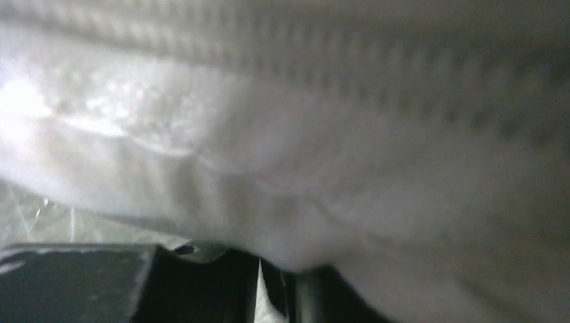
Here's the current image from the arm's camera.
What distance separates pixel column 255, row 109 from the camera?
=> 5.8 in or so.
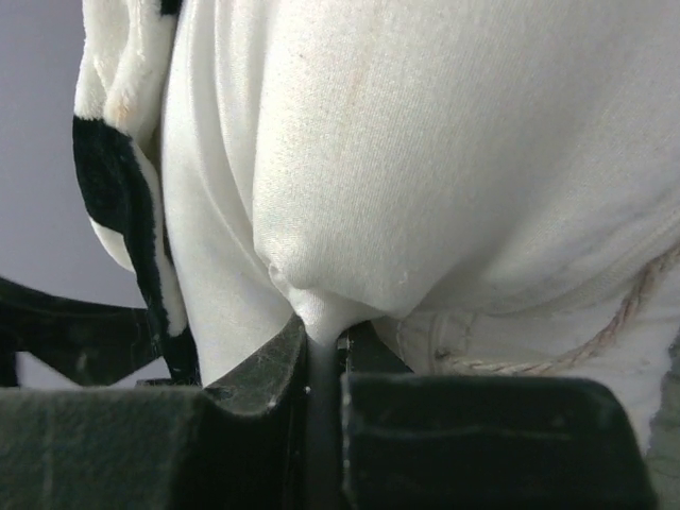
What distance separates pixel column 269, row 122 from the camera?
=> 4.4 in or so.
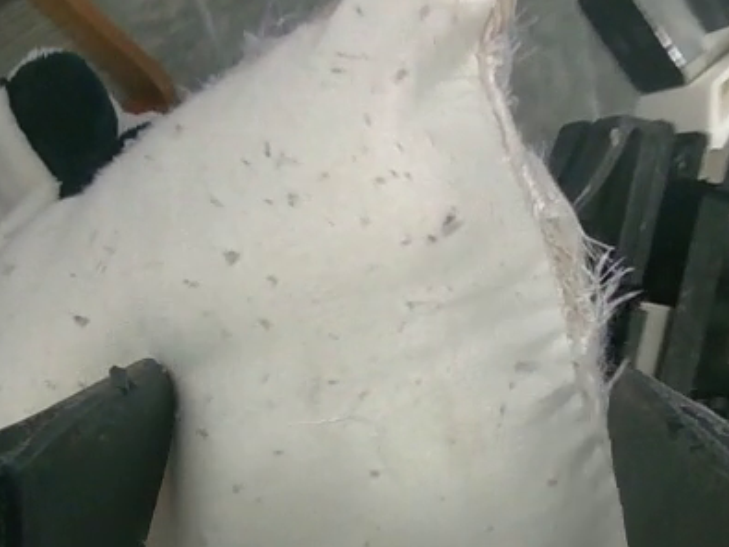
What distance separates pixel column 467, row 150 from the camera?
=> 5.8 in or so.
